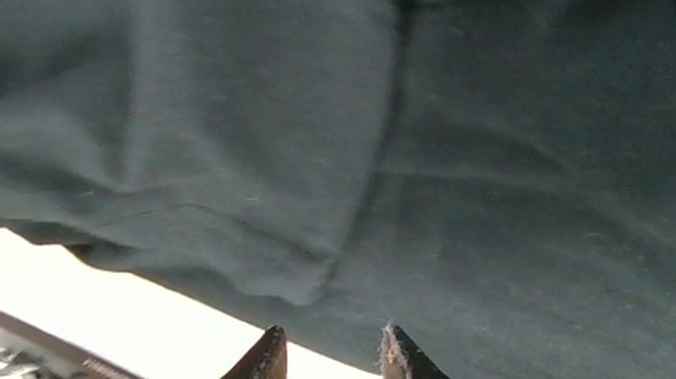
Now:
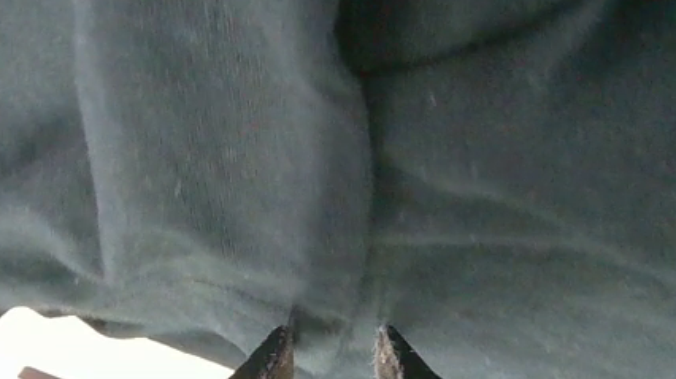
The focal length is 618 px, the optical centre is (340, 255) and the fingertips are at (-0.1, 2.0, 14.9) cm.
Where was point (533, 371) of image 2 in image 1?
[495, 314]
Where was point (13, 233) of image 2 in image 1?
[39, 136]
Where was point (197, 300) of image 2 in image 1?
[195, 227]
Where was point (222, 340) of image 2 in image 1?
[209, 273]
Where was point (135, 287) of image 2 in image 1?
[141, 206]
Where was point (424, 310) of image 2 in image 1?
[407, 249]
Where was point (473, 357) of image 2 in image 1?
[443, 298]
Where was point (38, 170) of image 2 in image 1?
[70, 78]
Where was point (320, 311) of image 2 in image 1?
[312, 242]
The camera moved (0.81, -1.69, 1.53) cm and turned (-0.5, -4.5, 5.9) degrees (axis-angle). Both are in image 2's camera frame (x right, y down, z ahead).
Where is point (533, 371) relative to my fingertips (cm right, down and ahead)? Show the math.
In image 1: (495, 314)
Lens distortion: small
Corrected for the turn = (495, 314) rotated by (0.5, 4.5, -5.9) degrees = (553, 291)
Shift in y = 291 − 371 = -80 px
Pixels from centre = 291 − 255 = 36 px
Depth = (focal length × move down − pixels from centre × move ahead) / shift = (618 × (-1.69) − 36 × 1.53) / (-80) = (-1044.42 − 55.08) / (-80) = -1099.5 / (-80) = 13.7 cm
Right of the camera = (x − centre x) × depth / focal length = (533 − 340) × 13.7 / 618 = 4.3 cm
Down from the camera = (y − centre y) × depth / focal length = (371 − 255) × 13.7 / 618 = 2.6 cm
From the fingertips = (right, down, depth) − fingertips = (4.3, 2.6, 13.7) − (-0.1, 2.0, 14.9) = (4.4, 0.6, -1.2) cm
Between the fingers? maybe
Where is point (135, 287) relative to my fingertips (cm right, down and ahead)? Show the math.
In image 1: (141, 206)
Lens distortion: small
Corrected for the turn = (141, 206) rotated by (0.5, 4.5, -5.9) degrees = (189, 220)
Shift in y = 220 − 287 = -67 px
Pixels from centre = 220 − 255 = -35 px
Depth = (focal length × move down − pixels from centre × move ahead) / shift = (618 × (-1.69) − (-35) × 1.53) / (-67) = (-1044.42 − (-53.55)) / (-67) = -990.87 / (-67) = 14.8 cm
Right of the camera = (x − centre x) × depth / focal length = (135 − 340) × 14.8 / 618 = -4.9 cm
Down from the camera = (y − centre y) × depth / focal length = (287 − 255) × 14.8 / 618 = 0.8 cm
From the fingertips = (right, down, depth) − fingertips = (-4.9, 0.8, 14.8) − (-0.1, 2.0, 14.9) = (-4.8, -1.2, -0.1) cm
Between the fingers? maybe
